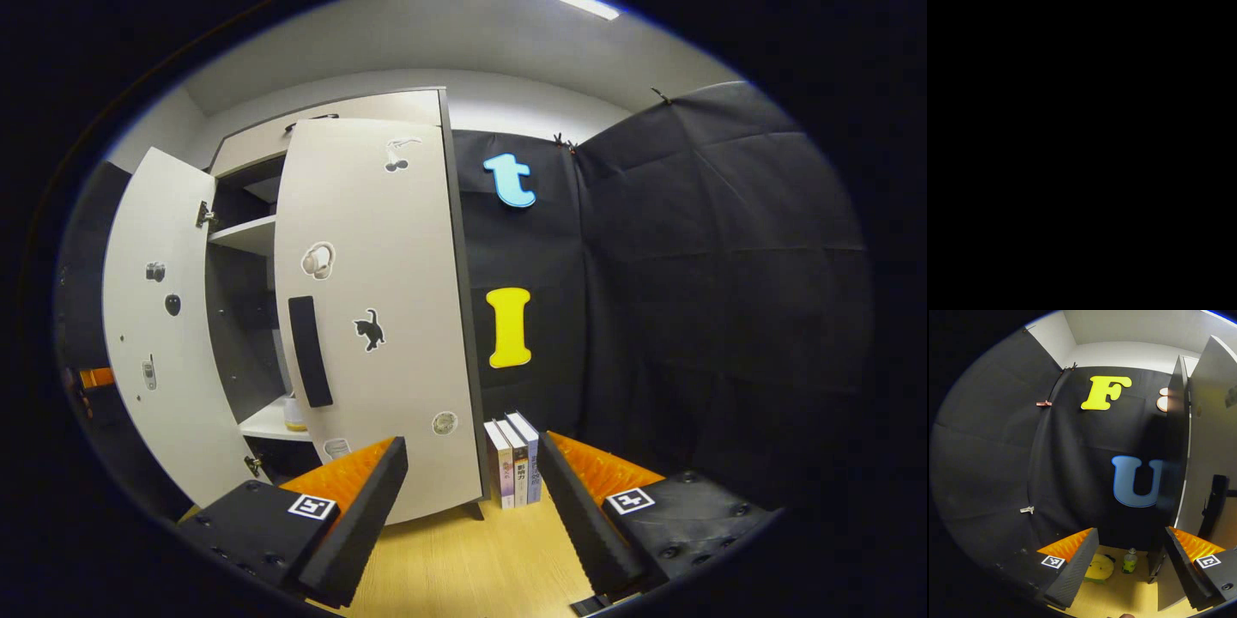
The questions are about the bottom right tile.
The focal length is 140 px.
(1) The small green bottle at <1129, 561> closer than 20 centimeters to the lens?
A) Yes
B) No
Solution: B
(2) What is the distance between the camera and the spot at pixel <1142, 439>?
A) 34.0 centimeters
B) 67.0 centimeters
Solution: B
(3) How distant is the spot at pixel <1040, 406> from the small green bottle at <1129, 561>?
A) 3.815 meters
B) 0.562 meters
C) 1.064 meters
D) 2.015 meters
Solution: C
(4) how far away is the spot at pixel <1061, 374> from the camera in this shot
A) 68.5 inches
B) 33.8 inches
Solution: B
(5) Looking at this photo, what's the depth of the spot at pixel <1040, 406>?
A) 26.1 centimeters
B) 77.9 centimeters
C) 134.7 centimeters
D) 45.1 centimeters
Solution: B
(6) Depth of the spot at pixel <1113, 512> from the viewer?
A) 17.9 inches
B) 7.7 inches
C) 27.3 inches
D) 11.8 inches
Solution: C
